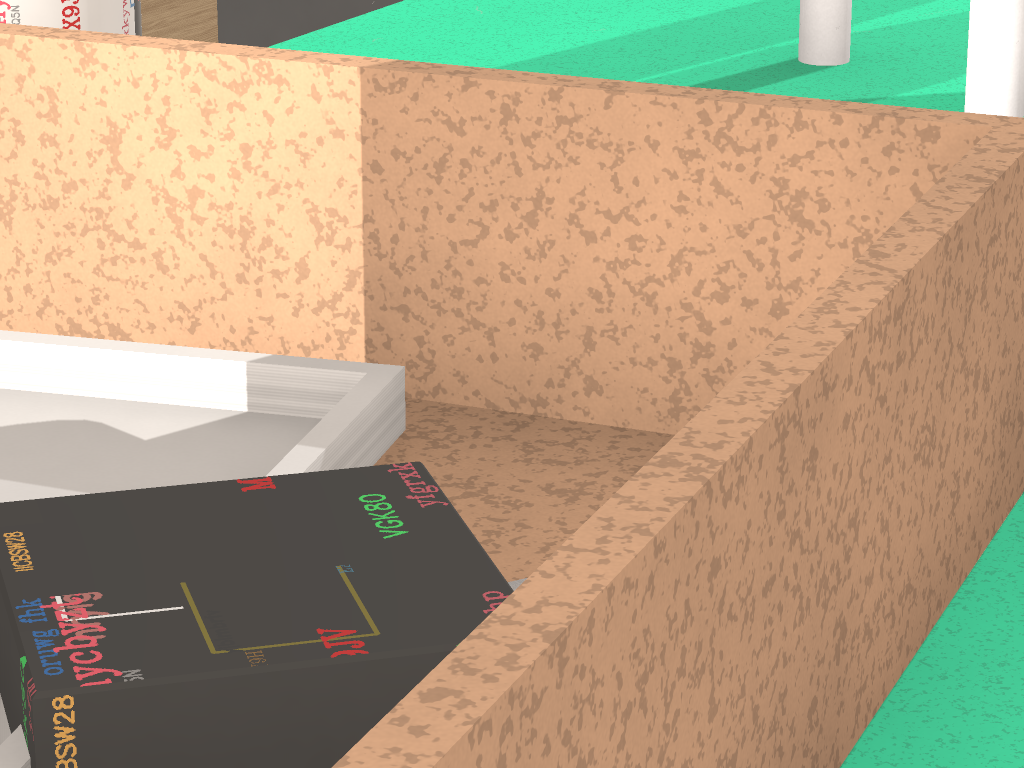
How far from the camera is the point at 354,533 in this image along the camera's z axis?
47.5 centimetres

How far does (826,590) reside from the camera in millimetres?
441

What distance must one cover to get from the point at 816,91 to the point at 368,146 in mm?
329

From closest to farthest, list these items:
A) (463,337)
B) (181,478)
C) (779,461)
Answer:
(779,461) < (181,478) < (463,337)

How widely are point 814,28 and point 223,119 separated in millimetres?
363

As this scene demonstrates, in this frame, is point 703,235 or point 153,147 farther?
point 153,147

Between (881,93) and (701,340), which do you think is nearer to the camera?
(701,340)

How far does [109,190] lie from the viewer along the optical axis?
0.636 meters

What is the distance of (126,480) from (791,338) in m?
0.182

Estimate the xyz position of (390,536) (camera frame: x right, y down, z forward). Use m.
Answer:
(-0.020, 0.025, 0.474)

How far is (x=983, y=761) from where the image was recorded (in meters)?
0.467

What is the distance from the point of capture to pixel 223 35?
2.087 metres

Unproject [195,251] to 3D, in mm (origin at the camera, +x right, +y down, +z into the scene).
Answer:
(-69, -29, 633)

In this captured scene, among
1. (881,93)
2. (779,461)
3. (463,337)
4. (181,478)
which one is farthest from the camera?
(881,93)

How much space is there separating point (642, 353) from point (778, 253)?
0.125 feet

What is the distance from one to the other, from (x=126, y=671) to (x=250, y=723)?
0.066ft

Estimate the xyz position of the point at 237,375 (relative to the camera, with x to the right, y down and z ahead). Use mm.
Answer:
(-58, -2, 604)

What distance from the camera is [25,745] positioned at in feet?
1.419

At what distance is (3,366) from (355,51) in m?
0.365

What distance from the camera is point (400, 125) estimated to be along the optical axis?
604mm

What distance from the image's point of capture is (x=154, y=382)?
60.9cm

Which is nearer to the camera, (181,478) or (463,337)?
(181,478)

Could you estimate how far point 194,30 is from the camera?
4.382 m
